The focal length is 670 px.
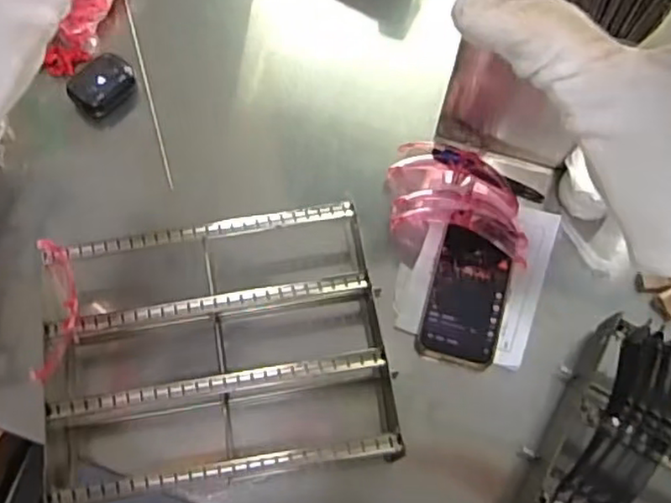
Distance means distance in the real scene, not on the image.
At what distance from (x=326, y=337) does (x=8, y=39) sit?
0.606 meters

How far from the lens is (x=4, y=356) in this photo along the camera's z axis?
790 millimetres

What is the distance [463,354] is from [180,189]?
0.345m

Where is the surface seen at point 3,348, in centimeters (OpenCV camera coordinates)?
(-39.9, 11.7, 78.5)

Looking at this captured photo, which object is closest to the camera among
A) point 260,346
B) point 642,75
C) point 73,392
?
point 642,75

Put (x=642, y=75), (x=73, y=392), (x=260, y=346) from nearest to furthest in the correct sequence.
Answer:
(x=642, y=75) → (x=73, y=392) → (x=260, y=346)

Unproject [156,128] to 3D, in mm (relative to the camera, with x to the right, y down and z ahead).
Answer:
(-203, -139, 754)

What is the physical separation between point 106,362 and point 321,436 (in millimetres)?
239

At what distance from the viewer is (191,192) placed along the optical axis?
724 mm

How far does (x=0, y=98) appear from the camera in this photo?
20.2 cm

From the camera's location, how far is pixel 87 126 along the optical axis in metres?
0.764

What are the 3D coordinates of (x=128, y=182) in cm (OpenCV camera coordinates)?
(-22.8, -7.6, 73.2)

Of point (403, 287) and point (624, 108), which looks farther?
point (403, 287)

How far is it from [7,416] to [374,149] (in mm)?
549

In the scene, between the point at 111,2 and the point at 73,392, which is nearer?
the point at 73,392

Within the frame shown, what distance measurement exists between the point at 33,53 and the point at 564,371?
570mm

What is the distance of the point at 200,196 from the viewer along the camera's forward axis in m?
0.723

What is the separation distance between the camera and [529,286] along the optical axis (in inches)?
26.61

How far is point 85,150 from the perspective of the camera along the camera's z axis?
763mm

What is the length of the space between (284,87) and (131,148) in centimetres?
18.7

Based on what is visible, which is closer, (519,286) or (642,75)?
(642,75)

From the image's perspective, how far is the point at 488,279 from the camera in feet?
2.207

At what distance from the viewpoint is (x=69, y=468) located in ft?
1.968
